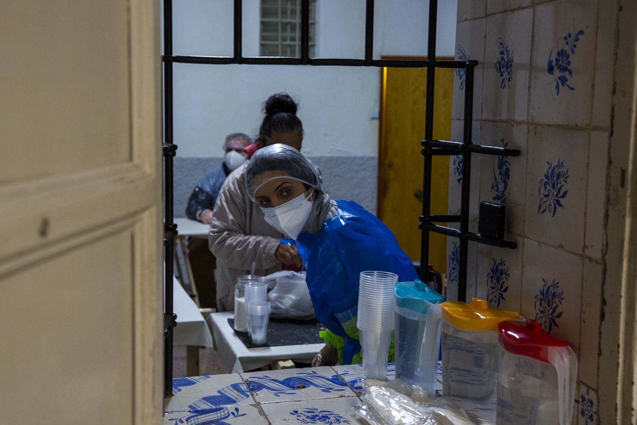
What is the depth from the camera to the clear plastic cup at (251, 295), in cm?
222.7
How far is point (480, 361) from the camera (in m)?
1.13
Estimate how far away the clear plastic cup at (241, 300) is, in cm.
231.2
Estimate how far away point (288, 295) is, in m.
2.43
